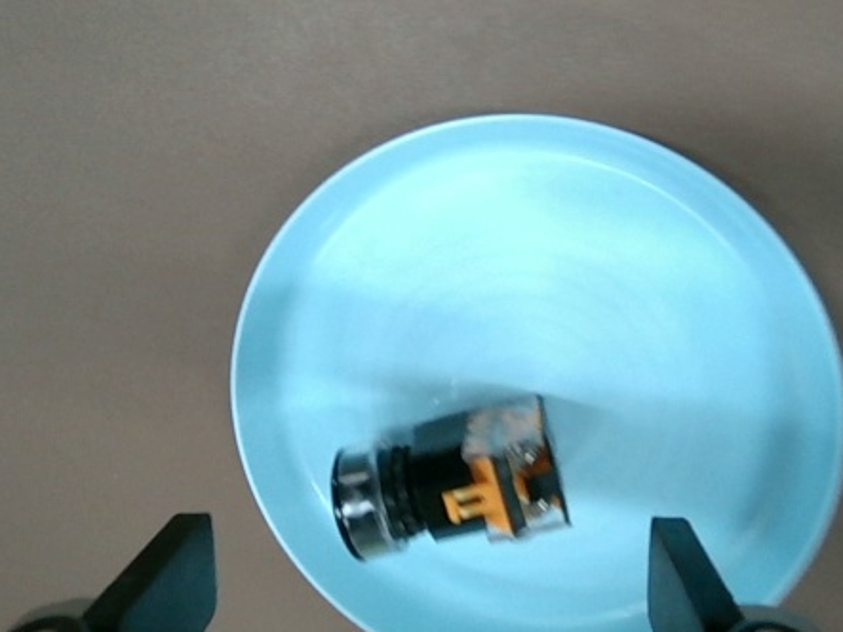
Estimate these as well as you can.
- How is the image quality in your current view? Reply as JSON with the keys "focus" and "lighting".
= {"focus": "somewhat soft and blurry", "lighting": "bright enough to see clearly, with soft shadows"}
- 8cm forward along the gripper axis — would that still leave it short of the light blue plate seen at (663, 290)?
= no
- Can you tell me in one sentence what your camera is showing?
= A black and orange electrical component with a shiny round end, which looks like a panel switch, lies on a light blue plate, with two dark gripper fingers at the bottom of the view.
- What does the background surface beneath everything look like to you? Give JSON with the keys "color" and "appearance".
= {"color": "brownish grey", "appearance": "plain and flat"}
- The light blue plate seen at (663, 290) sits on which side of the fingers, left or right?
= right
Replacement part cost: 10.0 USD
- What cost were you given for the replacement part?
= 10.0 USD
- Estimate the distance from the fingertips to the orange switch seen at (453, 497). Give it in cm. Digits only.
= 4.4
